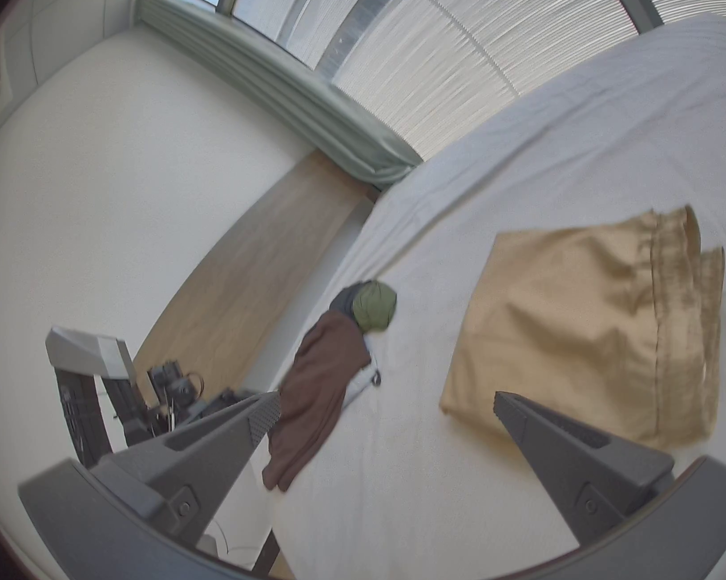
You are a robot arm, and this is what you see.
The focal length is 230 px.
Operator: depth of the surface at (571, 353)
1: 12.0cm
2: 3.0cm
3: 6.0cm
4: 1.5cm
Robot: 1
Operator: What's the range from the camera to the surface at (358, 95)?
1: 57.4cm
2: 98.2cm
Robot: 2
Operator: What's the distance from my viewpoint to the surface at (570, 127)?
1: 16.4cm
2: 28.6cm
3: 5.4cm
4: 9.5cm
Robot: 2
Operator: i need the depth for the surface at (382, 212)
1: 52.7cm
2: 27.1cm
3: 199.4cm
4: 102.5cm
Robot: 4
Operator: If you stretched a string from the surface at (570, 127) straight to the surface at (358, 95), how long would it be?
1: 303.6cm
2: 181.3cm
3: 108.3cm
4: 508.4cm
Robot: 3
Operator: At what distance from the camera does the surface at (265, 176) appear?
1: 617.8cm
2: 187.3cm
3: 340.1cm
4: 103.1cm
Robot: 4
